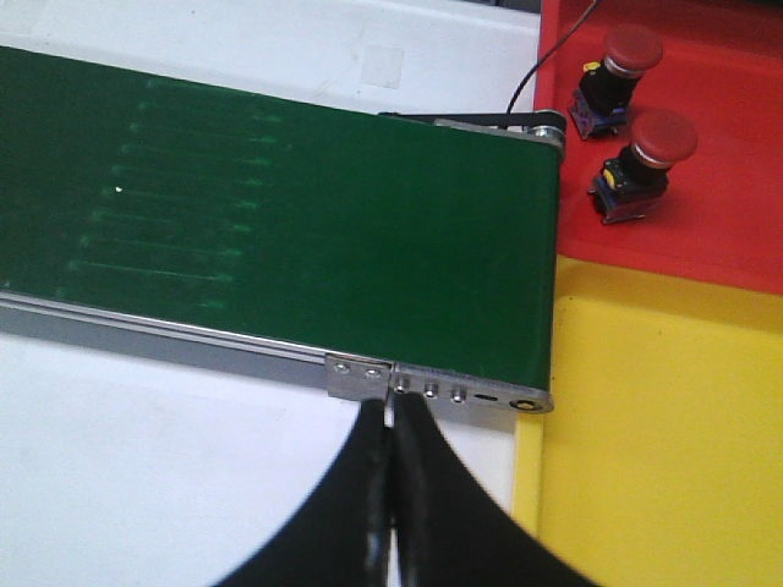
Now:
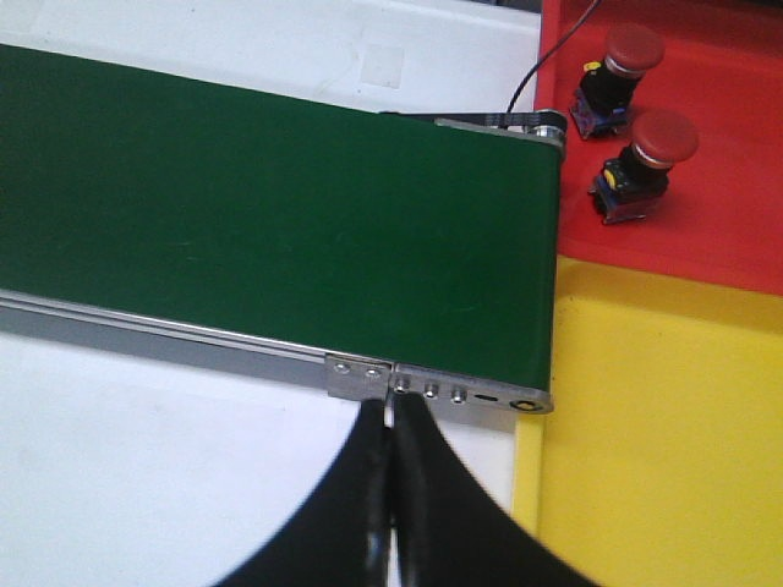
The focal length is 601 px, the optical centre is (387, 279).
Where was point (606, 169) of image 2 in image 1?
[605, 169]
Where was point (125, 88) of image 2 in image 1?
[125, 90]
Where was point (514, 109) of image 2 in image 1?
[514, 109]
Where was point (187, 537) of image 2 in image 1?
[188, 537]
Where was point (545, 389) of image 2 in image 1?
[544, 389]
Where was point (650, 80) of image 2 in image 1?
[649, 80]
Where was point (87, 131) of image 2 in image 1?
[87, 132]
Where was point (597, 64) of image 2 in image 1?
[596, 64]
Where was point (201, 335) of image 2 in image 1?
[200, 335]
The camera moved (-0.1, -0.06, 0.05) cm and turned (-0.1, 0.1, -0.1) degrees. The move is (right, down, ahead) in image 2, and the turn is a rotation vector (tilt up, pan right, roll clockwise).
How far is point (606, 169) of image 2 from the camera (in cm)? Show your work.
In image 1: (605, 169)
Lens distortion: small
With the camera's turn undone = (605, 169) rotated by (0.1, -0.1, 0.1) degrees = (604, 168)
Disparity in x = 604 - 606 = -2 px, too small to triangulate
Depth by eye ~ 39.0 cm
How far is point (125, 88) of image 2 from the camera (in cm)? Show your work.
In image 1: (125, 90)
Lens distortion: small
With the camera's turn undone = (125, 90) rotated by (0.1, -0.1, 0.1) degrees = (124, 88)
Disparity in x = 124 - 125 = -1 px, too small to triangulate
Depth by eye ~ 34.8 cm
